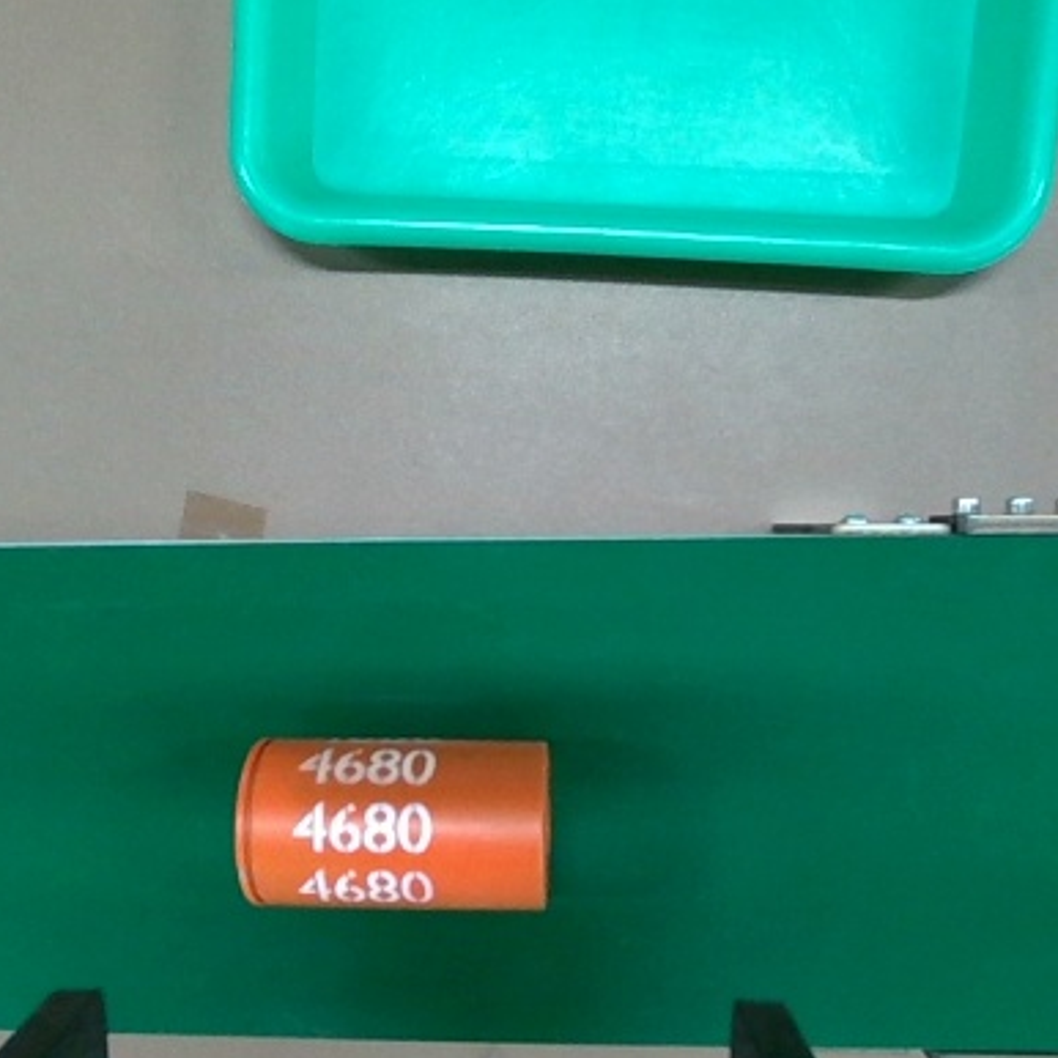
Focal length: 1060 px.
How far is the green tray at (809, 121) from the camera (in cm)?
32.2
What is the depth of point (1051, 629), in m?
0.29
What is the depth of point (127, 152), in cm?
35.5
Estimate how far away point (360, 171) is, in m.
0.35
